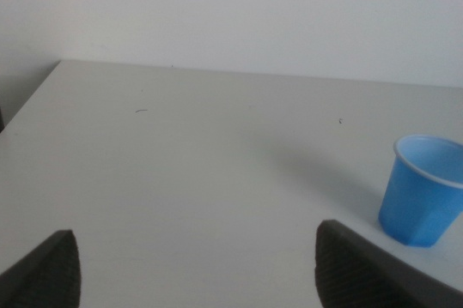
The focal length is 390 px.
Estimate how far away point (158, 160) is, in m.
0.410
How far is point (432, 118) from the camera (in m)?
0.542
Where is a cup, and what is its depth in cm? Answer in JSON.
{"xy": [422, 190], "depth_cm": 29.5}
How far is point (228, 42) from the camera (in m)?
0.608
